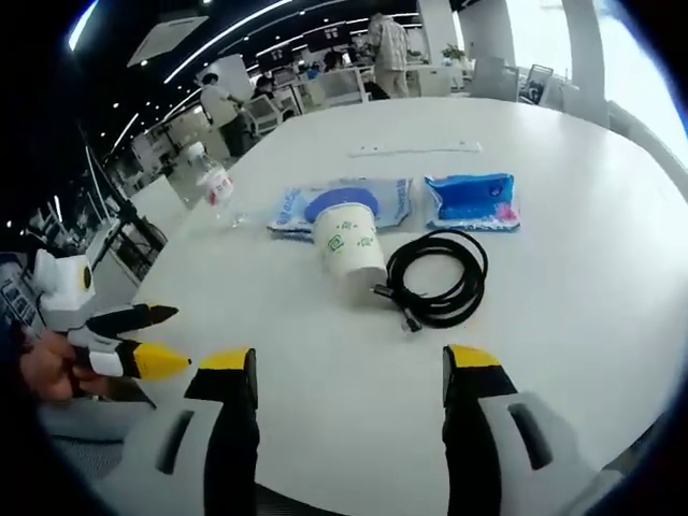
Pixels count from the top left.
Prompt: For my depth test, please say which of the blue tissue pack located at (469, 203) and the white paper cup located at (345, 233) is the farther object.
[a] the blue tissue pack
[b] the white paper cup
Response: a

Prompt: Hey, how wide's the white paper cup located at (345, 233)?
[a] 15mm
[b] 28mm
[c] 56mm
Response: c

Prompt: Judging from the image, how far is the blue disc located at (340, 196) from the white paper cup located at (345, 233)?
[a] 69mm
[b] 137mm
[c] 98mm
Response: b

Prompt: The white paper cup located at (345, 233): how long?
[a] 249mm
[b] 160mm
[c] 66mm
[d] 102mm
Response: d

